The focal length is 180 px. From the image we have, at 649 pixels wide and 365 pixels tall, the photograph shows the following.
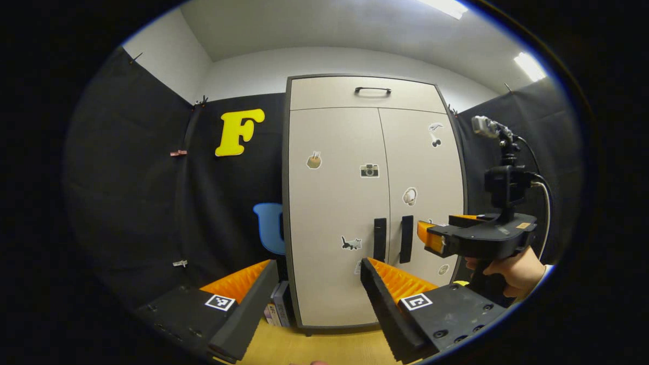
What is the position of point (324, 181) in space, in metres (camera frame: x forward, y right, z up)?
(0.432, 0.001, 0.004)

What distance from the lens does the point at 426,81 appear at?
1.547 feet

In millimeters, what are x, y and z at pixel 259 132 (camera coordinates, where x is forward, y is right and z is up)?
(878, -358, 315)

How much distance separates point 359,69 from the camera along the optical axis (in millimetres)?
1190

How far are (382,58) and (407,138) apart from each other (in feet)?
4.899

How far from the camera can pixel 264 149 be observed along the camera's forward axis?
0.867 meters

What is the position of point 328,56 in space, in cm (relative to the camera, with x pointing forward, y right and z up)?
(121.3, 5.0, 133.3)

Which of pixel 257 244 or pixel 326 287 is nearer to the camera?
pixel 326 287

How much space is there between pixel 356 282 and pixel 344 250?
12.7cm

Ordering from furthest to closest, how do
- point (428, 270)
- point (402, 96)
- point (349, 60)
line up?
point (349, 60) > point (402, 96) > point (428, 270)

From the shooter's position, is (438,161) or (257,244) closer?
(438,161)

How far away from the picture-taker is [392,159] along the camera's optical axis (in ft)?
1.419

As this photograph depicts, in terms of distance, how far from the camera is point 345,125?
0.450m

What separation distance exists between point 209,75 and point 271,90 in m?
0.851

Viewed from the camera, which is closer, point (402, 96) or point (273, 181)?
point (402, 96)

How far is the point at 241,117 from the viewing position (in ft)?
2.892

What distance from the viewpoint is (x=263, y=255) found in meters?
0.827

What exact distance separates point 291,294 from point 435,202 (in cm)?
51.2

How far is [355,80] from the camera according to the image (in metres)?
0.478

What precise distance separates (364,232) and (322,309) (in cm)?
32.4

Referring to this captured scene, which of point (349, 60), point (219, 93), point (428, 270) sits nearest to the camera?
point (428, 270)

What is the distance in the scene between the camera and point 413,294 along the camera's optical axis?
75mm

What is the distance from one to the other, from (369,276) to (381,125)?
44.3 cm
